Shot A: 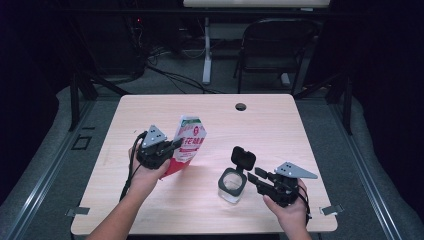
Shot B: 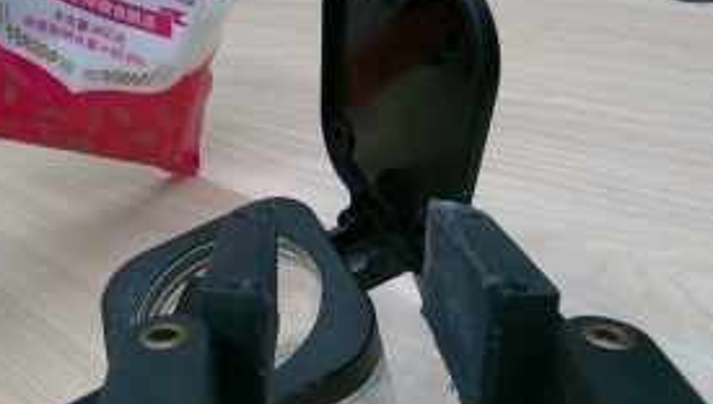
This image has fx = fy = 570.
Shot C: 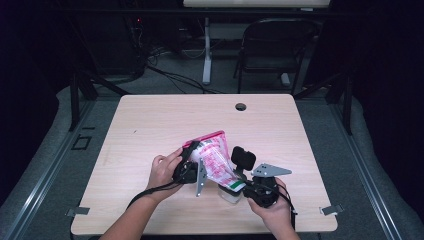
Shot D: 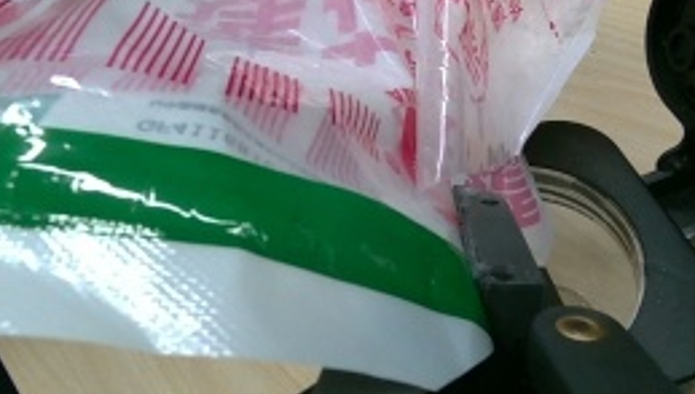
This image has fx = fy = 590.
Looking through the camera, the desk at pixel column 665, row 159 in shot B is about 11.5 inches away.
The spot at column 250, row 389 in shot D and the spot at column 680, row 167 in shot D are 6.4 inches apart.
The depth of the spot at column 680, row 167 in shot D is 5.0 inches.
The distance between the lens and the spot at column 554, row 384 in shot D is 2.5 inches.
